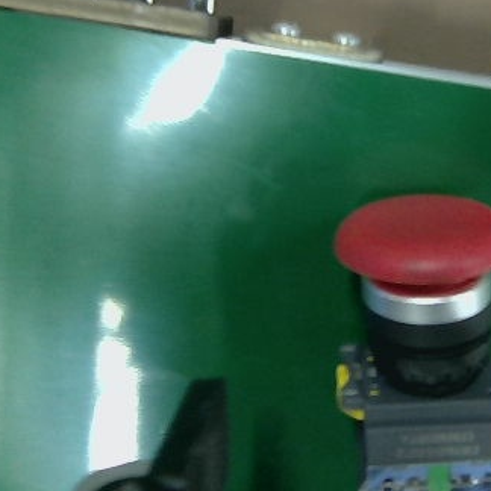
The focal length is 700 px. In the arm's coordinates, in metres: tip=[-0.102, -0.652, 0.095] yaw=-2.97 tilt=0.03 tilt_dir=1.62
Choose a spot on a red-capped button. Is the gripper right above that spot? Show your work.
Red-capped button: at (432, 243)
Spot straight below the gripper: (399, 385)
Error right in the picture ≈ 0.008 m
Error up in the picture ≈ 0.036 m
Picture right, in the arm's axes = (cos(yaw), sin(yaw)) = (cos(-2.97), sin(-2.97)) = (-0.985, -0.171)
Picture up, in the arm's axes = (-sin(yaw), cos(yaw)) = (0.171, -0.985)
Move = error right * picture right + error up * picture up = 0.008 * (-0.985, -0.171) + 0.036 * (0.171, -0.985) = (-0.002, -0.037) m
Goal = tip + move = (-0.102, -0.652) + (-0.002, -0.037) = (-0.104, -0.689) m
Distance to move = sqrt((-0.002)^2 + (-0.037)^2) = 0.037 m
Lined up (within 0.02 m)? 0.037 >= 0.02, so no
